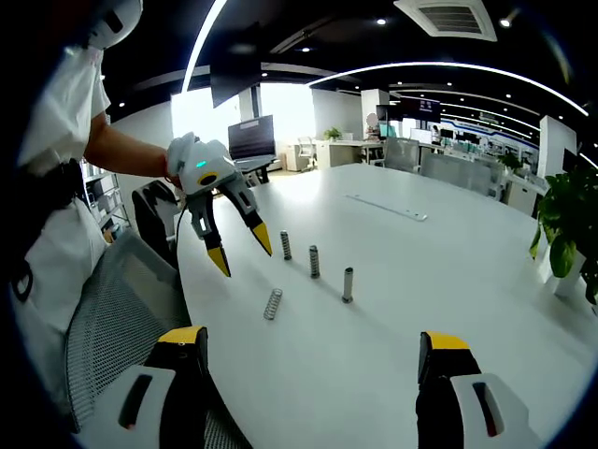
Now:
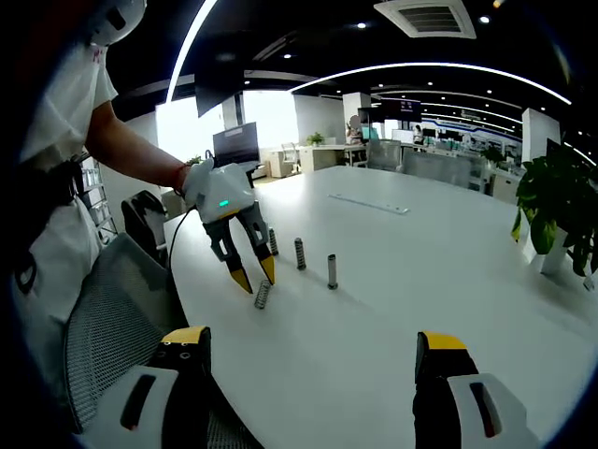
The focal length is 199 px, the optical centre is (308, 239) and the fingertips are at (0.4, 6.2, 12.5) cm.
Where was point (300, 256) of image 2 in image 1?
[314, 265]
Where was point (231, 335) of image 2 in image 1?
[237, 342]
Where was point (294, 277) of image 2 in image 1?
[307, 285]
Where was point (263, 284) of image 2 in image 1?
[274, 293]
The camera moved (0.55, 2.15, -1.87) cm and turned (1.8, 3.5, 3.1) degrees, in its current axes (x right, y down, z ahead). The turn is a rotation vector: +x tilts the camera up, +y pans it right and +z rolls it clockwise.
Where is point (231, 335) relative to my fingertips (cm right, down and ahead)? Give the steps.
Match in image 1: (237, 342)
Lens distortion: too large to triangulate
Estimated depth ≈ 23.5 cm
Right of the camera ≈ -10.6 cm
Down from the camera ≈ 13.2 cm
From the fingertips = (right, down, depth) - fingertips = (-10.6, 13.2, 23.5) - (0.4, 6.2, 12.5) = (-11.0, 7.0, 11.0) cm
Would the fingertips close on that exact spot? no
